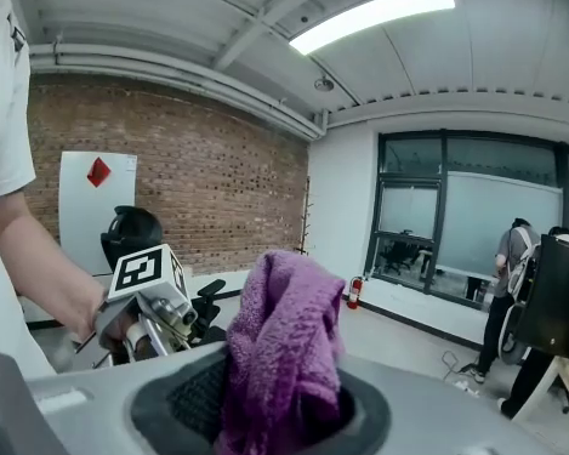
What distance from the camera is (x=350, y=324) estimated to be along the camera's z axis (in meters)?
1.833

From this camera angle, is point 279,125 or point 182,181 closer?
point 182,181

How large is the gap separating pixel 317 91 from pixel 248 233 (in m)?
2.042

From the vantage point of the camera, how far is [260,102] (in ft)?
6.364

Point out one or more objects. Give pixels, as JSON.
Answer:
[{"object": "lit ceiling strip", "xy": [373, 17]}]

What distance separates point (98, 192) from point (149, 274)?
121.6cm

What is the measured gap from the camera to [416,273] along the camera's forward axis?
2118 millimetres

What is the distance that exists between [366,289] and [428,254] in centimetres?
91.3

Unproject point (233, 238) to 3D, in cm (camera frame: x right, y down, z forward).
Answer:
(-62.1, 12.6, 219.9)

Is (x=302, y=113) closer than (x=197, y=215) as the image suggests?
No

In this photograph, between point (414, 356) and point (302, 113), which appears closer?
point (414, 356)

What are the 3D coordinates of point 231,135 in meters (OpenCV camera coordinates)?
(-0.597, -1.096, 2.042)

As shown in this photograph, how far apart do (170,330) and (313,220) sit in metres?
2.853

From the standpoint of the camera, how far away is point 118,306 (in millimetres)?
114

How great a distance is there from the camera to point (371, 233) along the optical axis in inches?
99.03

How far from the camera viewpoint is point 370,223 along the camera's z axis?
8.156 feet

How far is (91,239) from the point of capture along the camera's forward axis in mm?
783

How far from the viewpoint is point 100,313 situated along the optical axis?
4.17 inches
